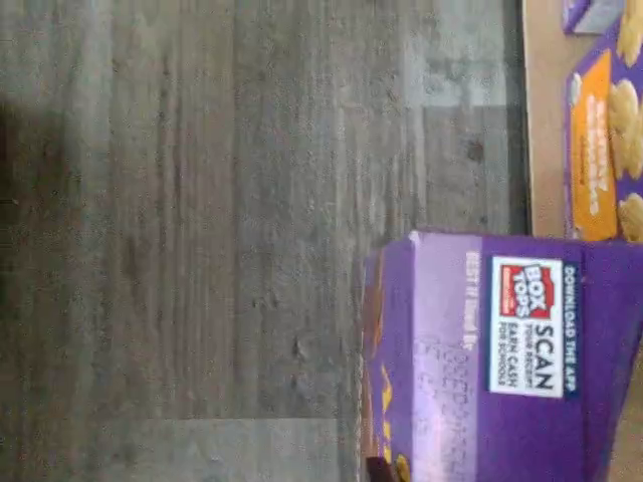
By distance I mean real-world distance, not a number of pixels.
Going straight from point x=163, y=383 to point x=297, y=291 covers five inches.
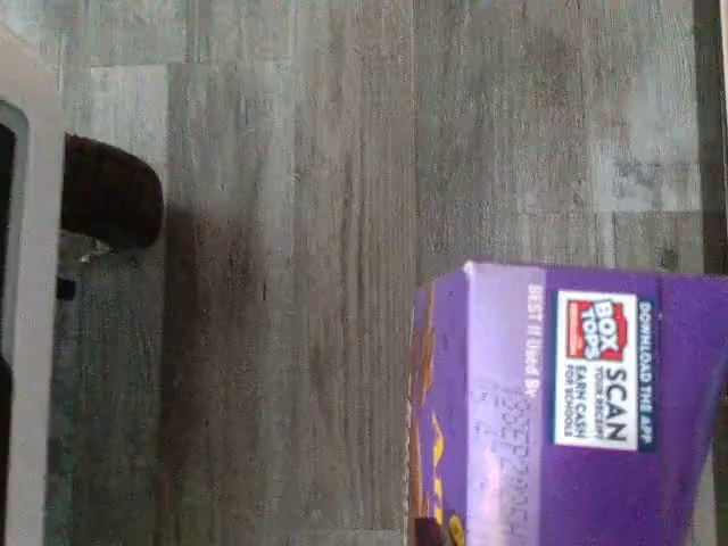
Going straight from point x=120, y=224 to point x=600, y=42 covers sixteen inches.
